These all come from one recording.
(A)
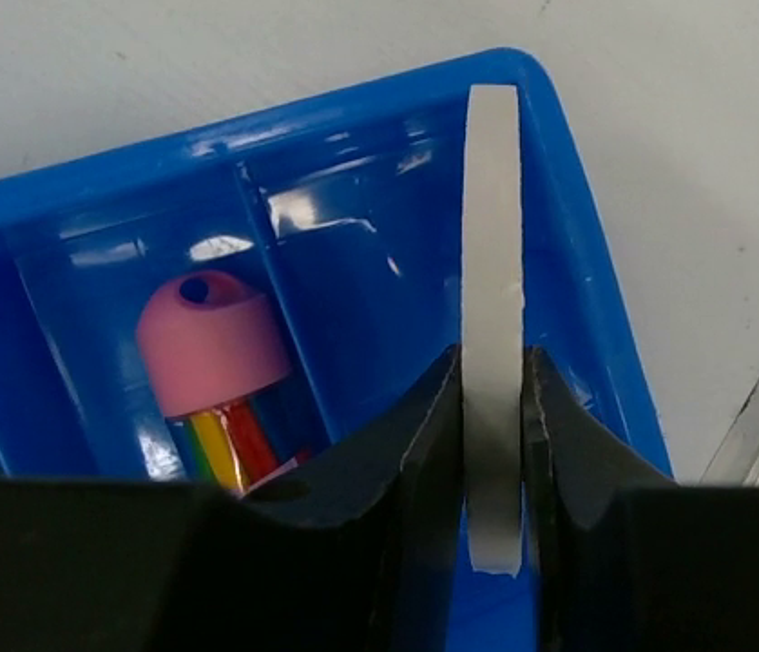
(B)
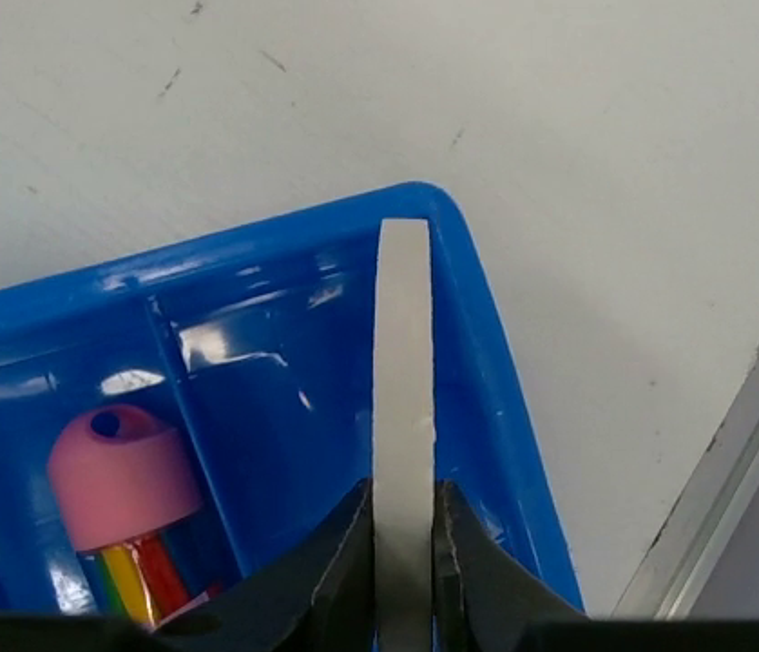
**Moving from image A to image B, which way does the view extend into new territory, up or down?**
Up

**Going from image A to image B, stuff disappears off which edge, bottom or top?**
Bottom

